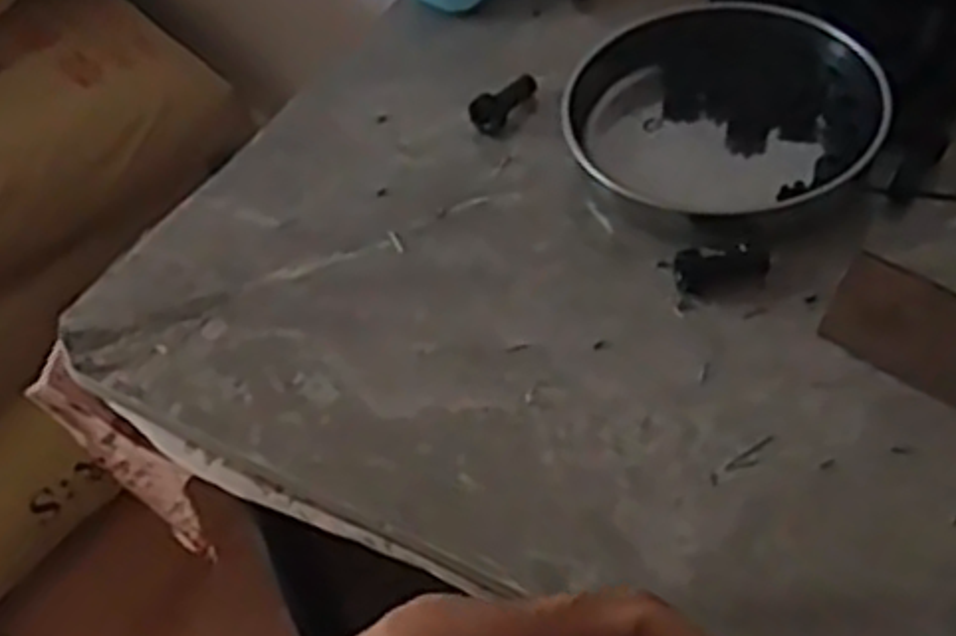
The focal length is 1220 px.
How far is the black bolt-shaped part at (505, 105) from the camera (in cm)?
58.1
